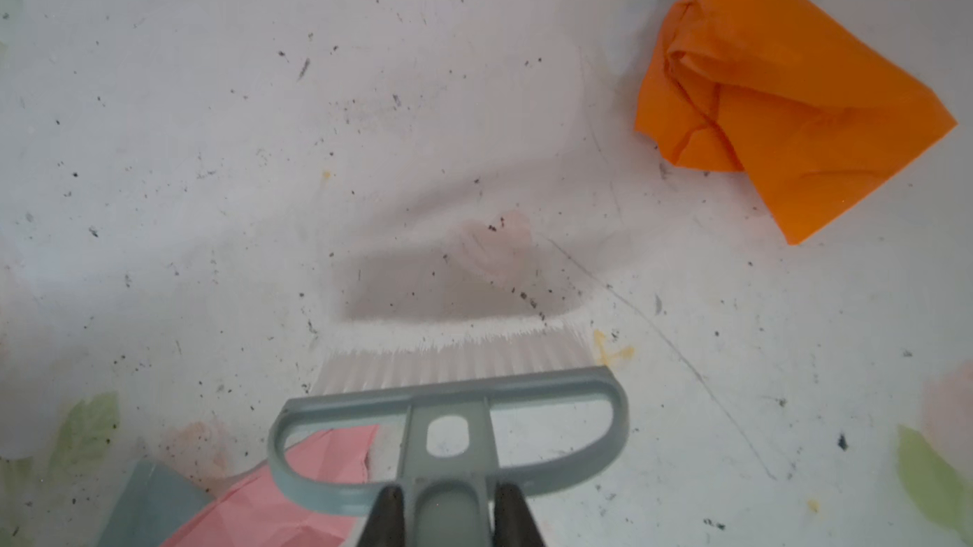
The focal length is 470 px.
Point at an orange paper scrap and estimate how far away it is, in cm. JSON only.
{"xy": [767, 95], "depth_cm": 18.4}
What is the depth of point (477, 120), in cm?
21.6
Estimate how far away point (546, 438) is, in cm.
20.5
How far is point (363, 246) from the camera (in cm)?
22.1
